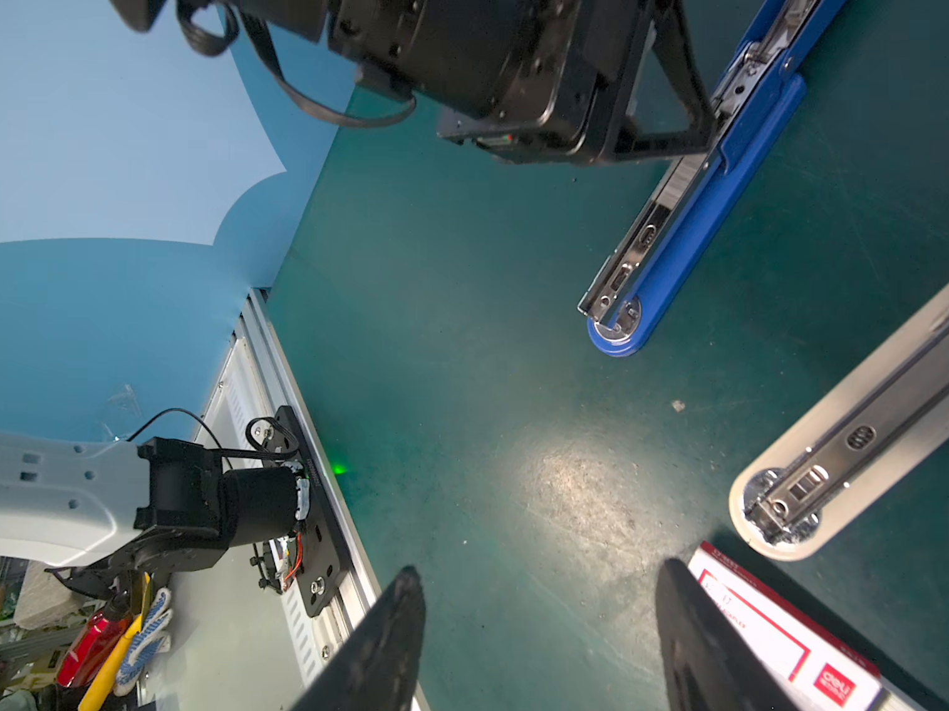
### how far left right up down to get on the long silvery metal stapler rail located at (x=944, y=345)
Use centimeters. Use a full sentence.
For a straight-on approach to the long silvery metal stapler rail located at (x=944, y=345), shift the end effector 14.0 centimeters right and 2.4 centimeters up.

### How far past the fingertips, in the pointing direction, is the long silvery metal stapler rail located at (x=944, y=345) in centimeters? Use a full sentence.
The approach depth from the fingertips to the long silvery metal stapler rail located at (x=944, y=345) is about 6.3 centimeters.

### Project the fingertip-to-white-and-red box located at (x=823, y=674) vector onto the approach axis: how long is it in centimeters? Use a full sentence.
Moving straight along its axis, the tool tip reaches the level of the white-and-red box located at (x=823, y=674) after 2.6 centimeters.

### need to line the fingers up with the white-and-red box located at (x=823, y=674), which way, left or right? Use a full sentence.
From the hand's current position, the white-and-red box located at (x=823, y=674) is to the right.

